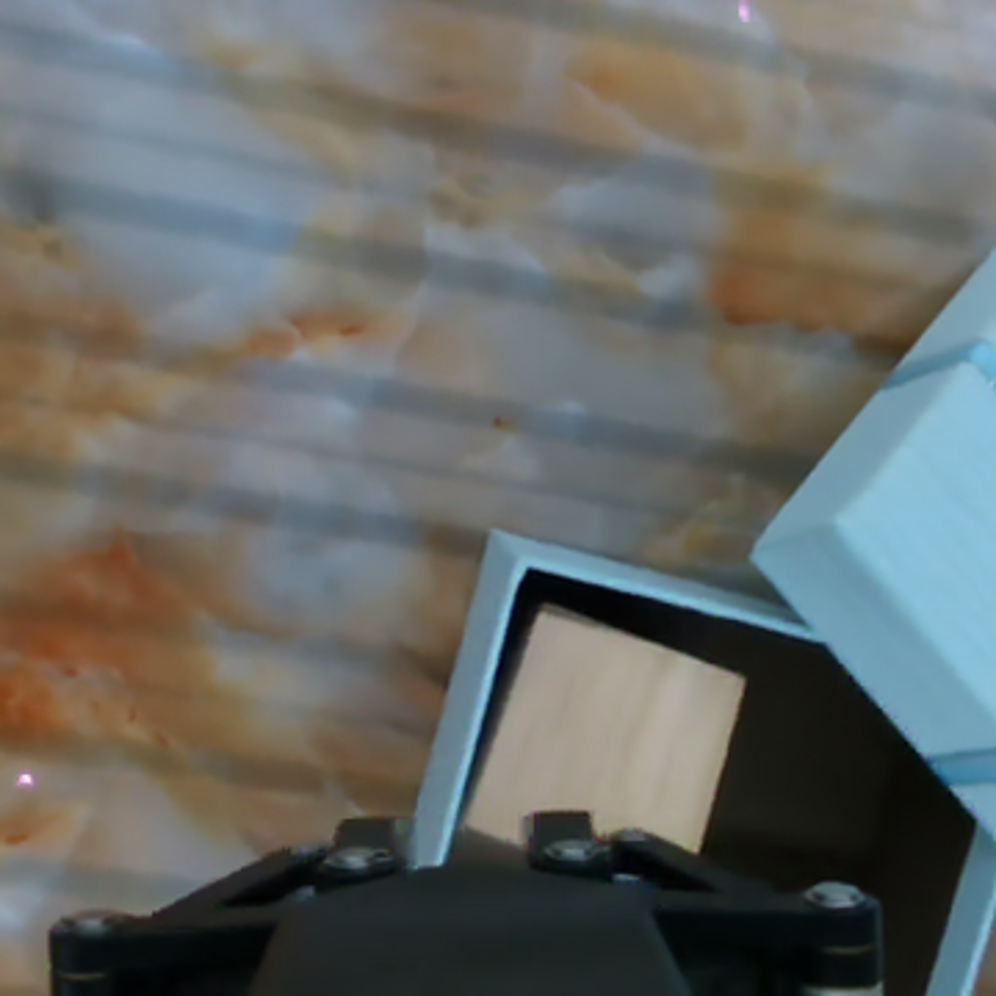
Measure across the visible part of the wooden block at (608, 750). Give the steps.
Actual size ≈ 5.9 cm
Opposite edges: (502, 715), (715, 786)
Size in the image = sqrt((715 - 502)^2 + (786 - 715)^2) = 225 px
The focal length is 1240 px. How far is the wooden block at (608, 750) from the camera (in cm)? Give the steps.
Distance = focal length * actual size / size in the image = 1240 * 5.9 / 225 = 32.5 cm
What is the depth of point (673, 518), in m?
0.382
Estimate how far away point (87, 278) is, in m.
0.361
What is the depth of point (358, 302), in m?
0.368
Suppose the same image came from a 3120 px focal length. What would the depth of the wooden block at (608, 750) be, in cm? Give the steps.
Distance = focal length * actual size / size in the image = 3120 * 5.9 / 225 = 81.8 cm
